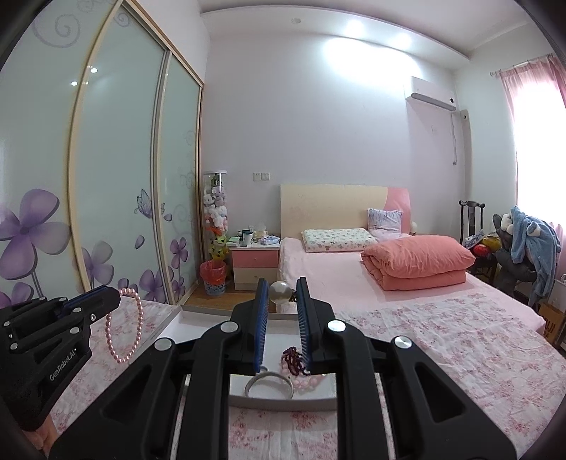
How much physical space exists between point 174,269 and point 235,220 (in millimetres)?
894

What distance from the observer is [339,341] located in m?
0.066

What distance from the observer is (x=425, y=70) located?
1.929 m

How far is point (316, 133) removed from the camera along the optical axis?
2.167m

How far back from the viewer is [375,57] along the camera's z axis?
6.365 ft

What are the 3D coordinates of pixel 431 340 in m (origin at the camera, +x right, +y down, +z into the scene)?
(0.293, 0.218, 0.314)

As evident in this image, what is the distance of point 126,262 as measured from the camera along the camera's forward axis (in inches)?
42.22

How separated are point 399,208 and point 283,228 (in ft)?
4.336

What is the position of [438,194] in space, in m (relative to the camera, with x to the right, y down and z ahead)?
(2.007, -0.456, 2.277)

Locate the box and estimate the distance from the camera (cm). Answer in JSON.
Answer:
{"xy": [279, 400], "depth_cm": 20.6}

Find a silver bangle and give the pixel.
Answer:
[269,384]

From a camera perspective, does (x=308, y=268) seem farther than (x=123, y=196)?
Yes

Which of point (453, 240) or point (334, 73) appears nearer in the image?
point (453, 240)

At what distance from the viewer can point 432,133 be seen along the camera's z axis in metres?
2.129

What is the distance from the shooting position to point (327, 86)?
6.739 feet

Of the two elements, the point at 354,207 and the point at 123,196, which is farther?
the point at 354,207

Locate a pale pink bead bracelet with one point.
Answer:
(308, 380)

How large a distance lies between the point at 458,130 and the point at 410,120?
92.4cm

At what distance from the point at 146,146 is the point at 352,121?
204.4 cm

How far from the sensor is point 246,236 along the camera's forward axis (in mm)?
2126
